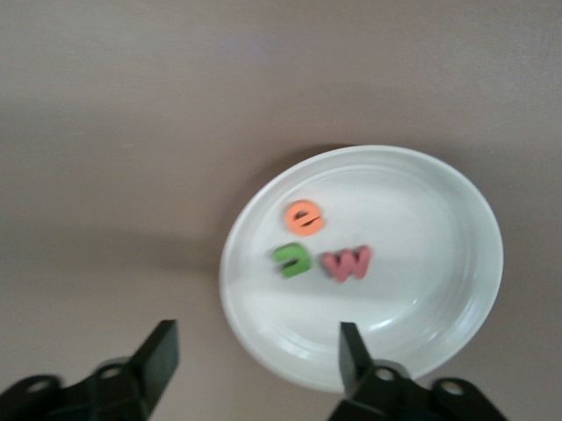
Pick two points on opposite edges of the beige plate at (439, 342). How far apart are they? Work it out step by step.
Actual size ≈ 20.0 cm
Edges: (220, 292), (501, 241)
Size in the image = √((501 - 220)² + (292 - 241)²) = 286 px
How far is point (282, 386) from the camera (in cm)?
30.5
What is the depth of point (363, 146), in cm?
21.0
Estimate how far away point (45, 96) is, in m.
0.22
